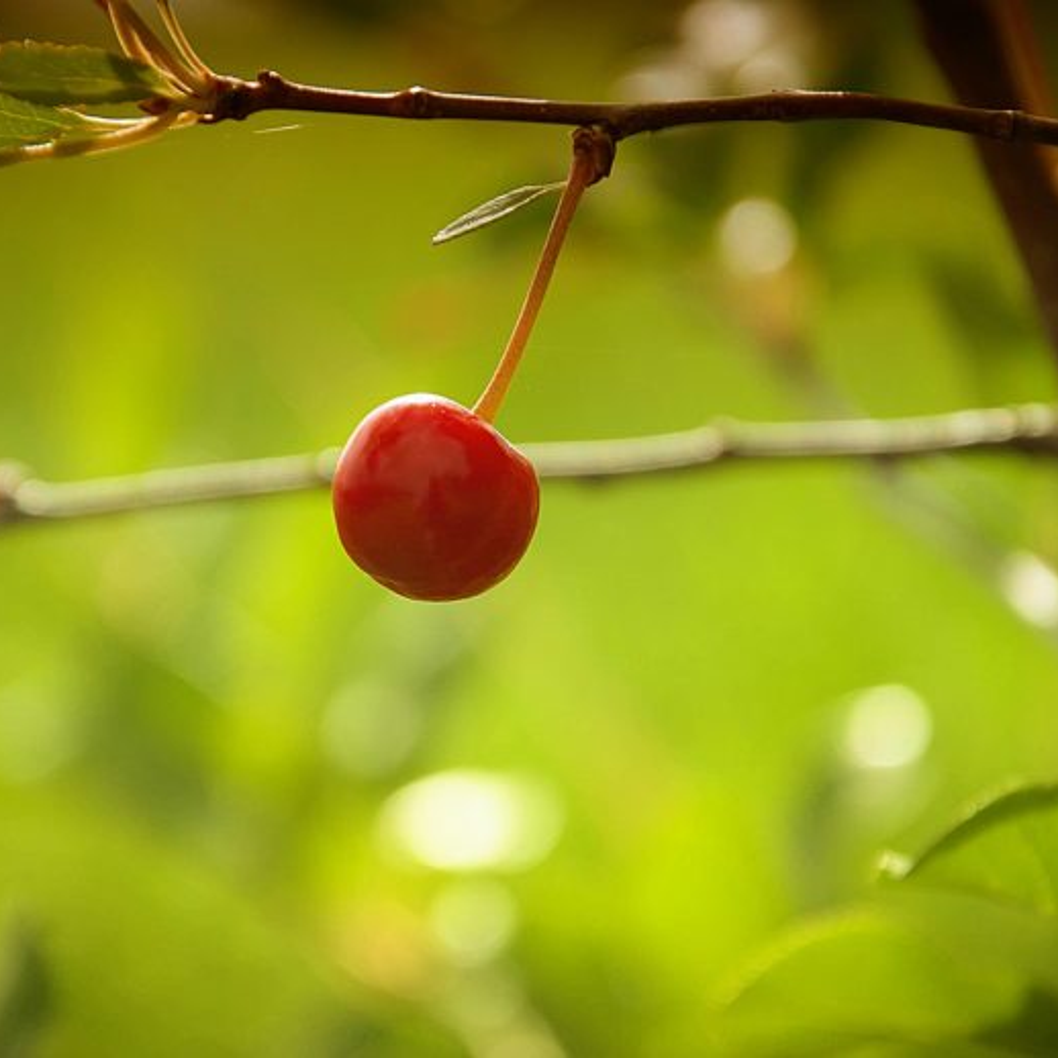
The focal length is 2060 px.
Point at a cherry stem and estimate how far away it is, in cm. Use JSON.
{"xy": [546, 264], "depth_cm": 18.6}
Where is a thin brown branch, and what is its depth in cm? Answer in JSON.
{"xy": [791, 113], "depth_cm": 17.9}
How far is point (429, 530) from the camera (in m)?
0.202
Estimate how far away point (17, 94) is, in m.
0.183
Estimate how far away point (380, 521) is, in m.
0.203
